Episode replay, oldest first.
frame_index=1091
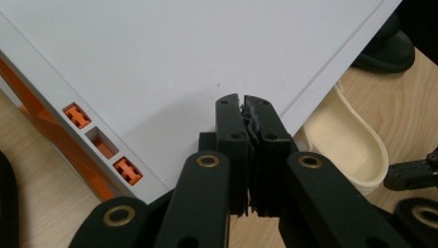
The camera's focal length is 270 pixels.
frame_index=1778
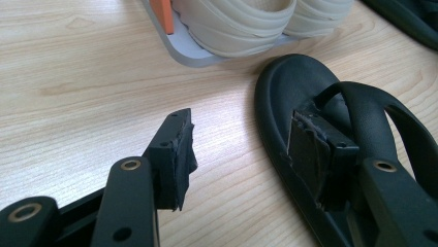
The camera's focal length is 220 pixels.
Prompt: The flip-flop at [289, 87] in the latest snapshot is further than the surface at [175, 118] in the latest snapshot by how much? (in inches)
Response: approximately 4.2 in

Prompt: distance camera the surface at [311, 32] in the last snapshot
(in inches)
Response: approximately 9.0 in

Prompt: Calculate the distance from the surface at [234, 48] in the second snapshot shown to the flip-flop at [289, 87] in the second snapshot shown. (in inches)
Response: approximately 2.4 in

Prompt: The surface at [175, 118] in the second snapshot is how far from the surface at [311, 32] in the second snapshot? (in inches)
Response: approximately 7.7 in

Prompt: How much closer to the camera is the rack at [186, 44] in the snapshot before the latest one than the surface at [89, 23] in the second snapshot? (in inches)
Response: 2.4 in

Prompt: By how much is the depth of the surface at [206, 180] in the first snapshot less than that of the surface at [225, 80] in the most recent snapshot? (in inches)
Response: 5.6 in

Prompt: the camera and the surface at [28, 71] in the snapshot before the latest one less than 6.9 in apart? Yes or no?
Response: yes

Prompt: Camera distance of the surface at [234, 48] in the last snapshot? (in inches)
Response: approximately 7.3 in

